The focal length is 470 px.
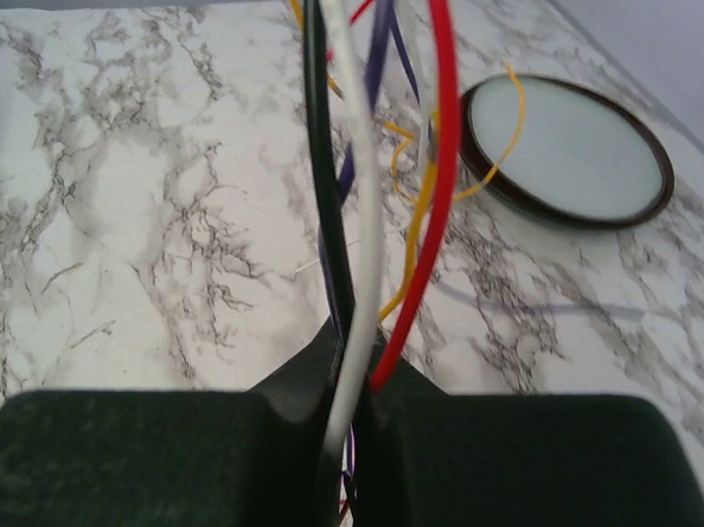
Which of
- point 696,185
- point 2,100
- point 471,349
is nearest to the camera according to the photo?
point 471,349

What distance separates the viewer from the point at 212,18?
0.527 m

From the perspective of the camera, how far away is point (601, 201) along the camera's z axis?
38.3cm

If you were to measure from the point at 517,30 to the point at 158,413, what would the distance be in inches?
26.25

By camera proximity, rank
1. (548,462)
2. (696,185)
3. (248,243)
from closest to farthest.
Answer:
(548,462), (248,243), (696,185)

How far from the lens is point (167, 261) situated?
0.336 m

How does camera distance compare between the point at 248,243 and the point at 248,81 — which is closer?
the point at 248,243

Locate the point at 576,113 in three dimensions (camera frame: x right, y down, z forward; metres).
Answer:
(0.219, -0.147, 0.447)

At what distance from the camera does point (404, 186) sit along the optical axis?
40.3 cm

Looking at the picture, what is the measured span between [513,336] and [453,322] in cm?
4.4

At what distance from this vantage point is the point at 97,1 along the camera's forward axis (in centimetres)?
54.1

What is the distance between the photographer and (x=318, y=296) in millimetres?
331

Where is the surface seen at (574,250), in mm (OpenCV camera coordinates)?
(184, -11, 380)

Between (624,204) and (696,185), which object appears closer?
(624,204)

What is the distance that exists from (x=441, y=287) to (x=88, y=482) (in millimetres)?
328

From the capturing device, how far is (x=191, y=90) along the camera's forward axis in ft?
1.473

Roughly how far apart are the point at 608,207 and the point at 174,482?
419 mm

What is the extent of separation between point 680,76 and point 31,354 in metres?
0.683

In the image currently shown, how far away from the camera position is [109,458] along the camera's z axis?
0.031m

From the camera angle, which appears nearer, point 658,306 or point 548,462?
point 548,462

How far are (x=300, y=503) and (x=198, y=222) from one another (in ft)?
1.087

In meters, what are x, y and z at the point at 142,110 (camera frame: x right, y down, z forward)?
(-0.191, -0.139, 0.426)

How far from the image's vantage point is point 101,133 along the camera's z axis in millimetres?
404
